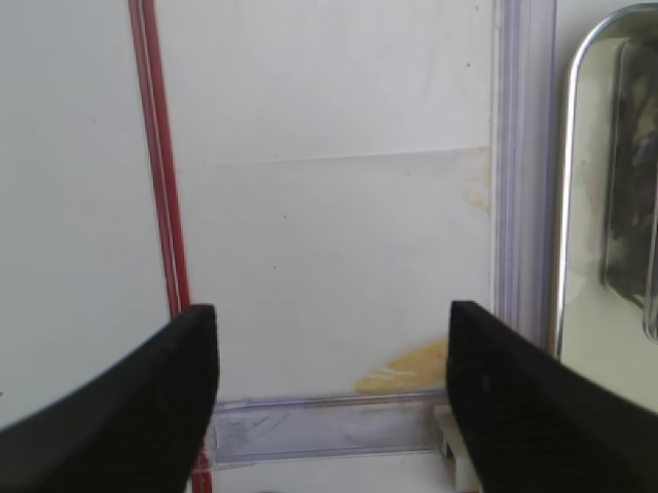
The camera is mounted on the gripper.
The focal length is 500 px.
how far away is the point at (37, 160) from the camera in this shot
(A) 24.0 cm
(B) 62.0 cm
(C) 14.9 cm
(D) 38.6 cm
(A)
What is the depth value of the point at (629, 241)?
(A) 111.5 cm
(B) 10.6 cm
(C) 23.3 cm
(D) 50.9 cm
(C)
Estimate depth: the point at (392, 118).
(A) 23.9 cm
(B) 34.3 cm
(A)
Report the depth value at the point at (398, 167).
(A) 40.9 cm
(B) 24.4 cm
(B)
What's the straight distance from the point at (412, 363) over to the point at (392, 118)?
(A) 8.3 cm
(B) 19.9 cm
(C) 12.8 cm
(C)
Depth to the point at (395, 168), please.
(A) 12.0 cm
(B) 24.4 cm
(B)
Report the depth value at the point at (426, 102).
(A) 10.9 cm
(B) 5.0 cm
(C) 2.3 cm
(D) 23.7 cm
(D)
